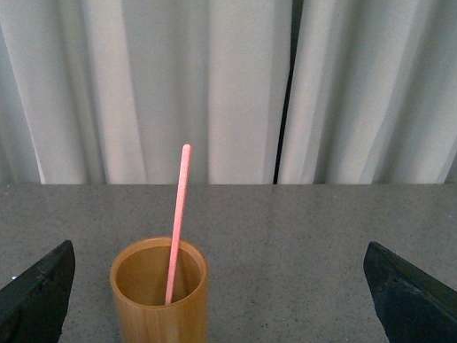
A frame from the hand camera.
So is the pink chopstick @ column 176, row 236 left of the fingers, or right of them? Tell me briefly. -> My answer: left.
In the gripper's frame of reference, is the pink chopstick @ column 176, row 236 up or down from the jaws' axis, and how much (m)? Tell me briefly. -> Move 0.137 meters down.
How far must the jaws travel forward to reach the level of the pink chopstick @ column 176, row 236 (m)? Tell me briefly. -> The pink chopstick @ column 176, row 236: 0.168 meters.
